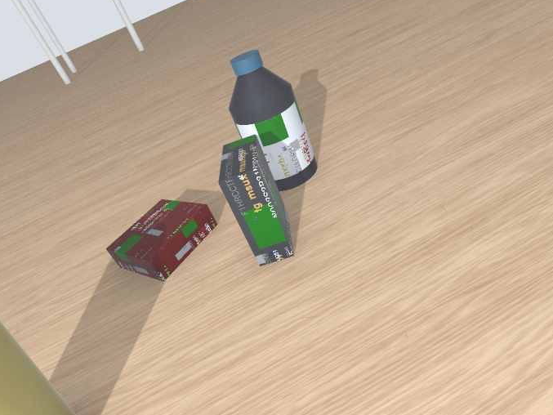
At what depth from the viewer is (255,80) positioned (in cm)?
38.7

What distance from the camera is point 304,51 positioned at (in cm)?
88.5

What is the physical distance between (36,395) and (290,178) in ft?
0.943

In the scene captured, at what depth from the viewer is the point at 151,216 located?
0.432 metres

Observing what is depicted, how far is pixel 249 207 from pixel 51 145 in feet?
2.863

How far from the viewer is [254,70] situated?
0.387 m

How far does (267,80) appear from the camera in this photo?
389mm

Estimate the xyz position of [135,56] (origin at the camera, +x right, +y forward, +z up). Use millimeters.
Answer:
(-651, 1836, 692)

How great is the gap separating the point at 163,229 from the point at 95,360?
5.16 inches

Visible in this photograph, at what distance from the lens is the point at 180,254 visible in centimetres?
39.1

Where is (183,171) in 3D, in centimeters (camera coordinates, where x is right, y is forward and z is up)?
(-13.5, 57.6, 5.2)

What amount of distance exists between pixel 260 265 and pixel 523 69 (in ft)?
1.290

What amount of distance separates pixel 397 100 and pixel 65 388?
1.568ft

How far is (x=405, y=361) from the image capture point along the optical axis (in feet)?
0.775

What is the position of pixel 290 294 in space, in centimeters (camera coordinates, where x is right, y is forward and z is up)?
(1.1, 31.0, -6.7)

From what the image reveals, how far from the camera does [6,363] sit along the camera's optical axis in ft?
0.709

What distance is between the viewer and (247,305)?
31.7 centimetres
